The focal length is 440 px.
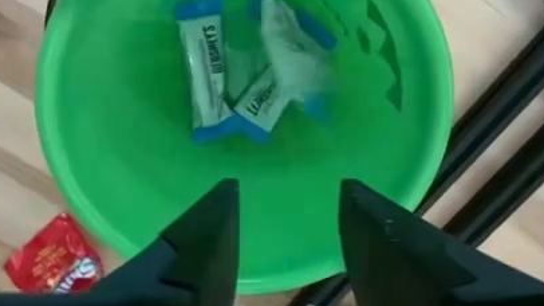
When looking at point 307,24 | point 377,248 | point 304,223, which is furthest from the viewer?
point 307,24

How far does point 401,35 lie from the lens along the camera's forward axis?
7.18 inches

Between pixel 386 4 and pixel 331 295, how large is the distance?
9.81 inches

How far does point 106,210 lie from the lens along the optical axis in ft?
0.63

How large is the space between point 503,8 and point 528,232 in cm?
18.3

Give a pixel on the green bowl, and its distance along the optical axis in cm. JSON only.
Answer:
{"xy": [101, 181], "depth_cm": 19.7}

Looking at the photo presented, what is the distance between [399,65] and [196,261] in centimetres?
15.6

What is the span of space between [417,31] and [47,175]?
0.920 feet

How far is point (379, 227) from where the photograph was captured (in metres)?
0.08

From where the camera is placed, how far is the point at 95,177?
194mm

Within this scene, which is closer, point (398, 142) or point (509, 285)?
point (509, 285)

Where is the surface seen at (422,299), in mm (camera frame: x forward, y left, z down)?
(66, -22, 22)

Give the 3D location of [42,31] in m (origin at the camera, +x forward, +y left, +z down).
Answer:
(0.284, 0.155, -0.081)

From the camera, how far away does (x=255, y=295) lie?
0.37m

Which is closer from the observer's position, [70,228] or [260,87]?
[260,87]

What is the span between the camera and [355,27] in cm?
22.6

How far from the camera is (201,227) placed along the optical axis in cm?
7.9

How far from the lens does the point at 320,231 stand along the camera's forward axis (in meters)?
0.22
